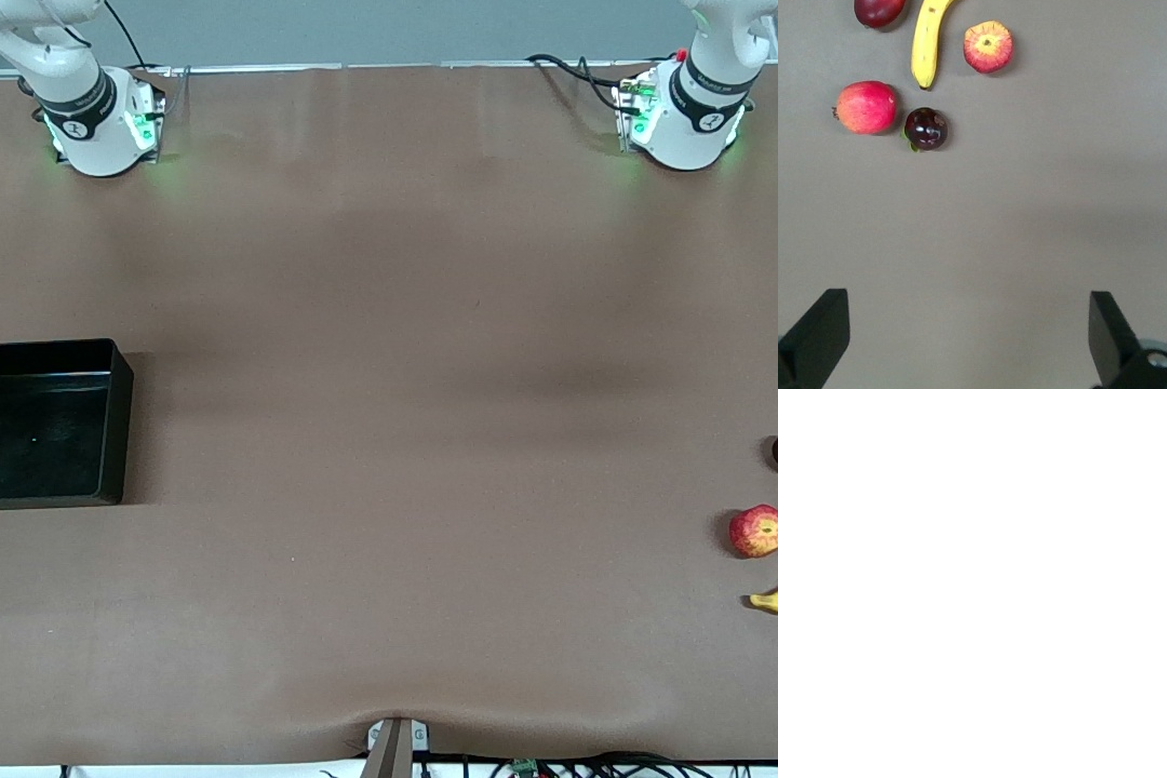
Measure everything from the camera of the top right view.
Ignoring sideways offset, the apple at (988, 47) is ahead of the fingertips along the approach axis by 0.384 meters.
